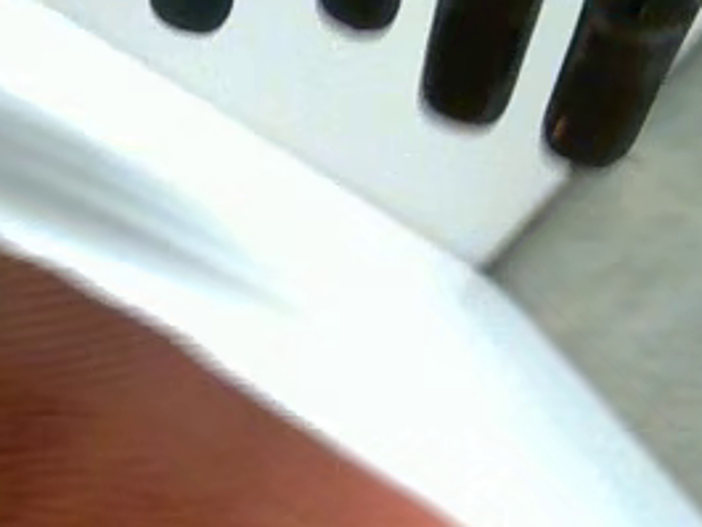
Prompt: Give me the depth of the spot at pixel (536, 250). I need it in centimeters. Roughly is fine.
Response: Depth: 86 centimeters.

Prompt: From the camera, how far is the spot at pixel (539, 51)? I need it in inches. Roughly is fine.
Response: It's roughly 31 inches from the lens.

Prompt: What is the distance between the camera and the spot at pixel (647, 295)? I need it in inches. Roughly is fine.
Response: Maybe 31 inches.

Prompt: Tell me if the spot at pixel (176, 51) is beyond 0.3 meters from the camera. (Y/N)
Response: Y

